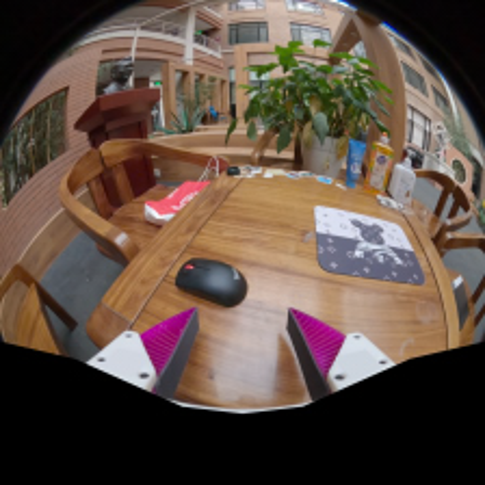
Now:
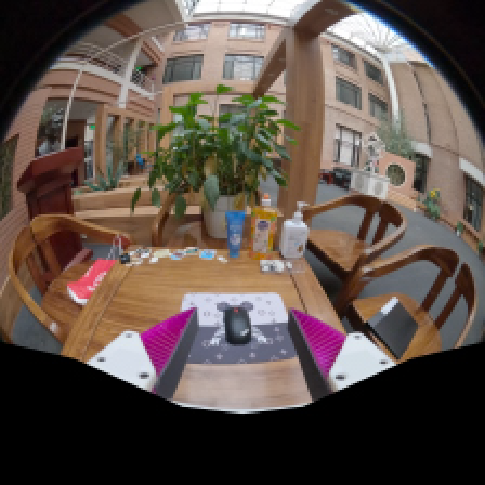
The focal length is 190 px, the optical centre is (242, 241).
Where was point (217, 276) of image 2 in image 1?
[341, 198]
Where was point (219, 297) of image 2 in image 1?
[350, 215]
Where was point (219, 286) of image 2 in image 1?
[347, 207]
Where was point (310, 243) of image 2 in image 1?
hidden
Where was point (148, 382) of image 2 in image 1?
on the gripper
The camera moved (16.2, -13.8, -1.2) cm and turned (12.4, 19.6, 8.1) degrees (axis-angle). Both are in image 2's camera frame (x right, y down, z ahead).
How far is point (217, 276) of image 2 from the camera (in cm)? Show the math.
In image 1: (341, 198)
Lens distortion: too large to triangulate
Estimated depth ~ 55.6 cm
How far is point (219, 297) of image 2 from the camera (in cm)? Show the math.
In image 1: (350, 215)
Lens distortion: too large to triangulate
Estimated depth ~ 47.1 cm
